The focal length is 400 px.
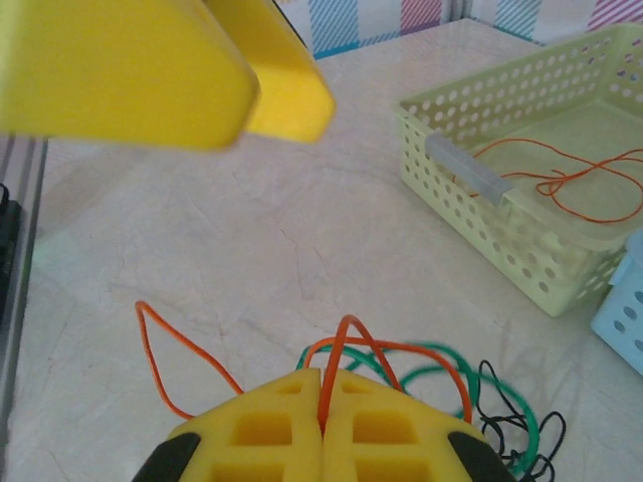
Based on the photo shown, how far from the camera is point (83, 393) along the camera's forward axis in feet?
0.896

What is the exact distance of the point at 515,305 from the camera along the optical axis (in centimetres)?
28.2

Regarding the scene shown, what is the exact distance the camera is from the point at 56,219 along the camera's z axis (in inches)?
16.36

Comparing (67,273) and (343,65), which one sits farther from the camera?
(343,65)

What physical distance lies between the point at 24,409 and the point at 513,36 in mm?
750

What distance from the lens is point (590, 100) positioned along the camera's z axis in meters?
0.442

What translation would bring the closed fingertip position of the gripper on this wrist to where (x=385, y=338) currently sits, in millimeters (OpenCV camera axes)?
(46, 33, 184)

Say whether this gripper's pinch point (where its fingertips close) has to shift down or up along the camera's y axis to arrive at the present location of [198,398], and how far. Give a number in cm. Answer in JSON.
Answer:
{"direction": "down", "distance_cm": 6.9}

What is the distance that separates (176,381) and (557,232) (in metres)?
0.258

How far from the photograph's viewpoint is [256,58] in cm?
12.3

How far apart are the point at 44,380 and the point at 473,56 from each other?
64.0 cm

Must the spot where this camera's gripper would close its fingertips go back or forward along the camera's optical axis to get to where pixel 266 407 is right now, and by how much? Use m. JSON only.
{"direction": "back", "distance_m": 0.020}

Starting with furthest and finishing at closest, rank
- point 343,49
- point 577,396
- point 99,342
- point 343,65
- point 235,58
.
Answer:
1. point 343,49
2. point 343,65
3. point 99,342
4. point 577,396
5. point 235,58

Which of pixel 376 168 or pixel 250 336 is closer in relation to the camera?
pixel 250 336

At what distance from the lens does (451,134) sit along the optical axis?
390mm

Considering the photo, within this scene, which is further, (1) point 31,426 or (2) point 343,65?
(2) point 343,65

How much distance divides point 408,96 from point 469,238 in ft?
0.439

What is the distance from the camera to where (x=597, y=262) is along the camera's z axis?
21.8 centimetres

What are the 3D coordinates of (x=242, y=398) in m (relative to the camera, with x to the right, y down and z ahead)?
(-0.014, 0.030, 0.076)

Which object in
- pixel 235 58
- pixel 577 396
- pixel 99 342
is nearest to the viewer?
pixel 235 58

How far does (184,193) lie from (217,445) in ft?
1.283

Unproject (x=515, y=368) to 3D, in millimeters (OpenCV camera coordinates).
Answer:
(128, 81, 252)

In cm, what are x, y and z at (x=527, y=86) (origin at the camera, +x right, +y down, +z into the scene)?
(21.4, -15.8, 39.6)

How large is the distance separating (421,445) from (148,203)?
1.354 feet

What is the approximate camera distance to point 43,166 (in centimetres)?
49.6

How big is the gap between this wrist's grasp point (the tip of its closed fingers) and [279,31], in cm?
10.4

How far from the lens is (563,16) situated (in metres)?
0.563
